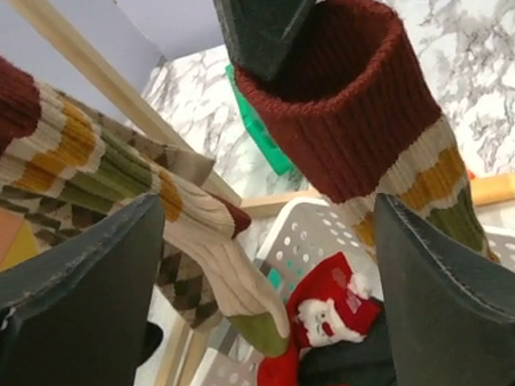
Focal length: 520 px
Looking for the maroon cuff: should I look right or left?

right

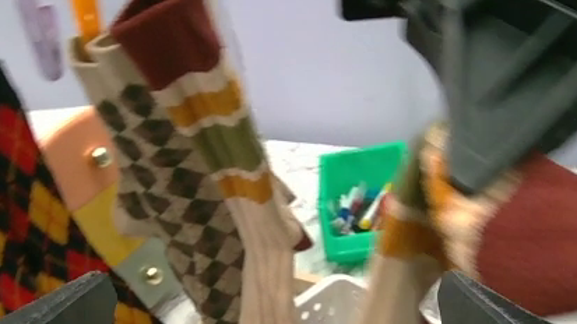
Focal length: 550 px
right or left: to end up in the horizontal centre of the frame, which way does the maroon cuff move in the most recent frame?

right

